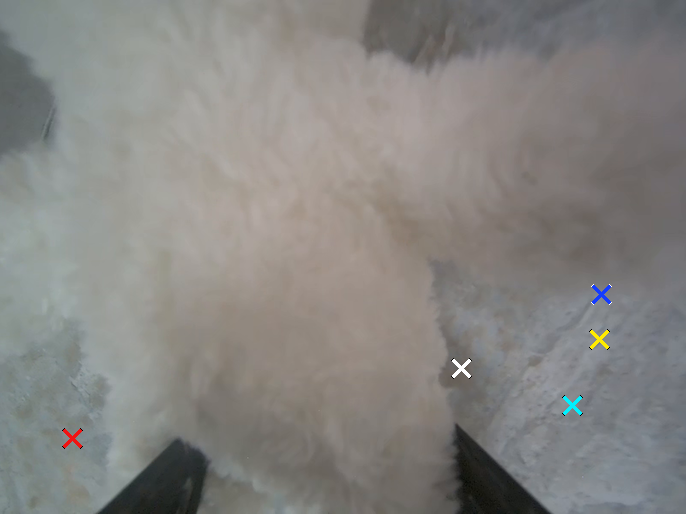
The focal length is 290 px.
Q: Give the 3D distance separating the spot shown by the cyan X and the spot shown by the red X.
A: approx. 26.1 centimeters
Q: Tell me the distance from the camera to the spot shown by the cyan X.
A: approx. 13.3 centimeters
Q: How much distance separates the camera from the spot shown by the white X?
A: approx. 13.4 centimeters
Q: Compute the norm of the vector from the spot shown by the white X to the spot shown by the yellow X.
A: approx. 5.8 centimeters
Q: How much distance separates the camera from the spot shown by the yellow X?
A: approx. 13.1 centimeters
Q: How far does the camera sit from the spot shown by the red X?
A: approx. 14.8 centimeters
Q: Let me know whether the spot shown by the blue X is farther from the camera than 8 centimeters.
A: yep
